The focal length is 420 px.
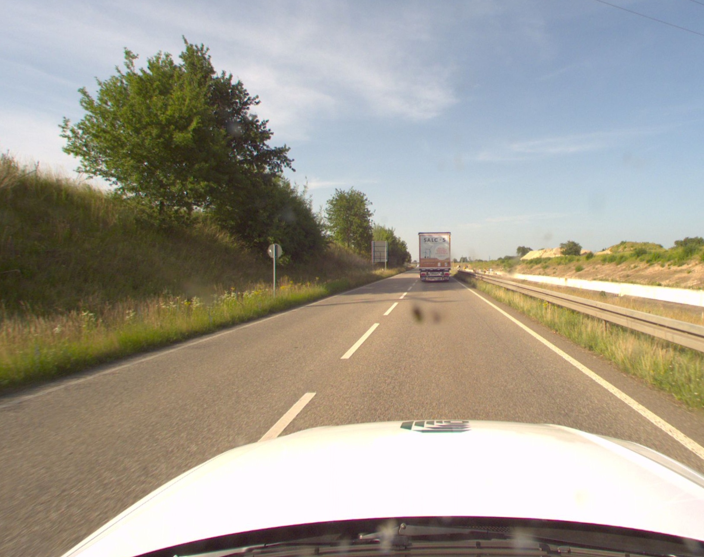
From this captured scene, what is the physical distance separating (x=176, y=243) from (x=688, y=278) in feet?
237

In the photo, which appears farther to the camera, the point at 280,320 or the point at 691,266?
the point at 691,266

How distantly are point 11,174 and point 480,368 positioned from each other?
16557 millimetres

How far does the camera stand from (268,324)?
1218 centimetres

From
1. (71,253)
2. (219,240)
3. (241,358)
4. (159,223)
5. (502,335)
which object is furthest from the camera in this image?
(219,240)

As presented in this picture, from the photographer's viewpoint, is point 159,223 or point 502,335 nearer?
point 502,335

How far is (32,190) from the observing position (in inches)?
674

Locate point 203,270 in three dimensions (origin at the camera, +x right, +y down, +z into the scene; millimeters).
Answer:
(-6352, -379, 20199)

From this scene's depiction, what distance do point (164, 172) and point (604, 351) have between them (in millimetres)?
21011

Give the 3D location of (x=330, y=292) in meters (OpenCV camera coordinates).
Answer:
(-0.92, 0.73, 23.15)

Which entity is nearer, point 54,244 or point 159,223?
point 54,244

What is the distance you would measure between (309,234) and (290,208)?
298cm

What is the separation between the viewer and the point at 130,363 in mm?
7878

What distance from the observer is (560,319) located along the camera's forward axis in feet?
28.2

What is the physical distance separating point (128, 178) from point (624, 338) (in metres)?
23.6

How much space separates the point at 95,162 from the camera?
861 inches

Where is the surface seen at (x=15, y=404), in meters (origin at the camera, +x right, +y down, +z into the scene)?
(-3.91, 1.46, 5.92)

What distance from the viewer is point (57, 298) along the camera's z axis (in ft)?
39.9

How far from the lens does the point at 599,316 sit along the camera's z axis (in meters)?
7.18

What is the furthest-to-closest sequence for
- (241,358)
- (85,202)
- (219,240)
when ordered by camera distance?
(219,240) > (85,202) > (241,358)

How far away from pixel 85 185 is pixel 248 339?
15184 millimetres

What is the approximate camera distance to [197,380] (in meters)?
6.43

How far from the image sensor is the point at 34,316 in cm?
1108
